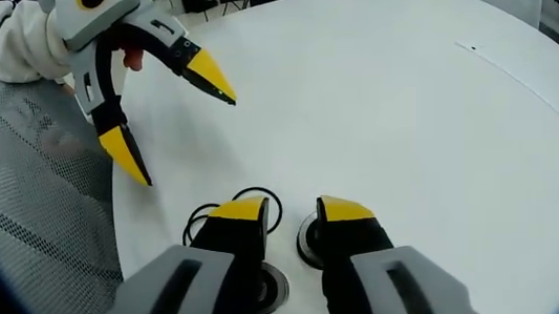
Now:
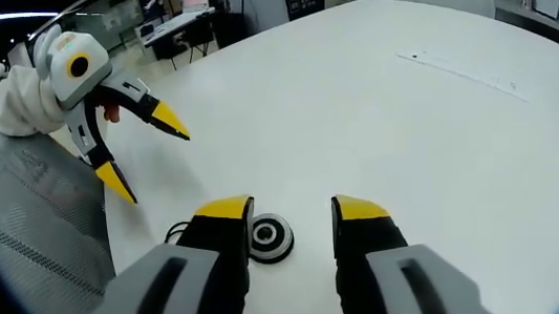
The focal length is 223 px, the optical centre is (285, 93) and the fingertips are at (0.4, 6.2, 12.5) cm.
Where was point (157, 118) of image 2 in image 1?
[194, 71]
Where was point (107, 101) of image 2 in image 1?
[129, 43]
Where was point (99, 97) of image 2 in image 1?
[118, 37]
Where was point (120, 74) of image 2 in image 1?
[148, 10]
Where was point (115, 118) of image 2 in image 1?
[137, 65]
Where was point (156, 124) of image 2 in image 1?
[191, 79]
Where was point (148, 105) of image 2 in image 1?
[183, 52]
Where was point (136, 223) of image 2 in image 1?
[149, 202]
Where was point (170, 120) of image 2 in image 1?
[211, 75]
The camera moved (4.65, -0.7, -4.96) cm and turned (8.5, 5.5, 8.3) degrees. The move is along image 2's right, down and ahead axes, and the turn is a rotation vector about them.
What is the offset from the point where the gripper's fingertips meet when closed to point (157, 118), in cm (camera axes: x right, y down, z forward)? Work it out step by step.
Match in image 1: (194, 71)
Lens distortion: too large to triangulate
Depth by eye: about 20.2 cm
Right of the camera: about -13.1 cm
Down from the camera: about 2.5 cm
From the fingertips = (right, down, depth) - fingertips = (-13.1, 2.5, 20.2) - (0.4, 6.2, 12.5) = (-13.5, -3.7, 7.7) cm
If I closed now, would that point be between the fingertips? no
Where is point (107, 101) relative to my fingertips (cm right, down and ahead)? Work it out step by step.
Match in image 1: (129, 43)
Lens distortion: too large to triangulate
Depth by eye: about 20.6 cm
Right of the camera: about -21.5 cm
Down from the camera: about 0.9 cm
From the fingertips = (right, down, depth) - fingertips = (-21.5, 0.9, 20.6) - (0.4, 6.2, 12.5) = (-21.9, -5.3, 8.1) cm
If I closed now, would that point be between the fingertips? no
